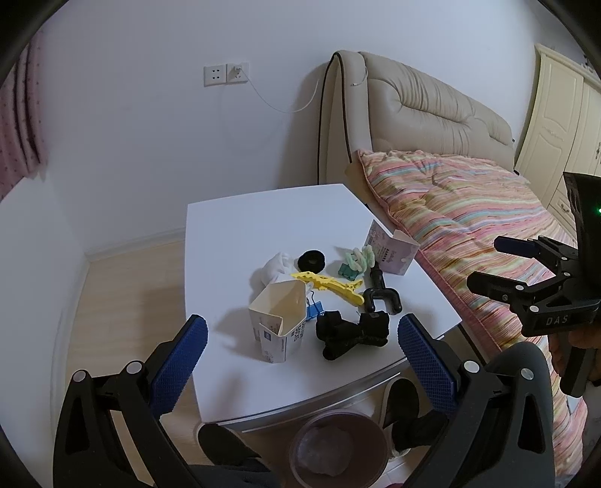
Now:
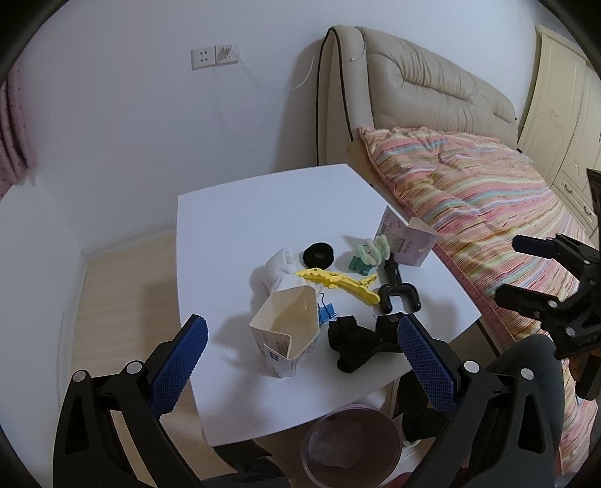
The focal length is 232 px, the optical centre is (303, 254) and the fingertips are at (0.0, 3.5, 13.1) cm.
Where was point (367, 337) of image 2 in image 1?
[350, 328]
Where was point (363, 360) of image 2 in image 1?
[346, 349]
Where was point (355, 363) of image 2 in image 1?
[338, 351]
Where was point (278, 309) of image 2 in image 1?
[273, 301]
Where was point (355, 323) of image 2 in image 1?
[340, 316]
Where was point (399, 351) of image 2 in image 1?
[380, 345]
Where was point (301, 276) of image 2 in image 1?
[295, 277]
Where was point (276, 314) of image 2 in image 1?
[271, 306]
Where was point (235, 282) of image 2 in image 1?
[234, 281]
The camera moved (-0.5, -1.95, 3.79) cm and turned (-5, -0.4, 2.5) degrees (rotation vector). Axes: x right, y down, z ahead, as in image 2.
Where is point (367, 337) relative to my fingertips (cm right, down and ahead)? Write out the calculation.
Same point in image 1: (350, 328)
Lens distortion: small
With the camera's turn undone = (350, 328) rotated by (5, 0.4, -2.5) degrees = (353, 304)
Parallax in y = 304 - 337 = -33 px
Pixels from centre = 304 - 254 = 50 px
Depth = (focal length · move down - pixels from centre · move ahead) / parallax = (232 · (-1.95) - 50 · 3.79) / (-33) = (-452.4 - 189.5) / (-33) = -641.9 / (-33) = 19.5 cm
Right of the camera ≈ 5.8 cm
Down from the camera ≈ 7.5 cm
Offset = (right, down, depth) - fingertips = (5.8, 7.5, 19.5) - (0.0, 3.5, 13.1) = (5.8, 4.0, 6.4) cm
Would closing now pinch that exact spot? no
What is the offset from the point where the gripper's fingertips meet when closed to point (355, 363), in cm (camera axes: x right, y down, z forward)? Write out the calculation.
Same point in image 1: (338, 351)
Lens distortion: too large to triangulate
Depth ≈ 17.6 cm
Right of the camera ≈ 4.4 cm
Down from the camera ≈ 9.2 cm
Offset = (right, down, depth) - fingertips = (4.4, 9.2, 17.6) - (0.0, 3.5, 13.1) = (4.4, 5.7, 4.5) cm
Would closing now pinch that exact spot? no
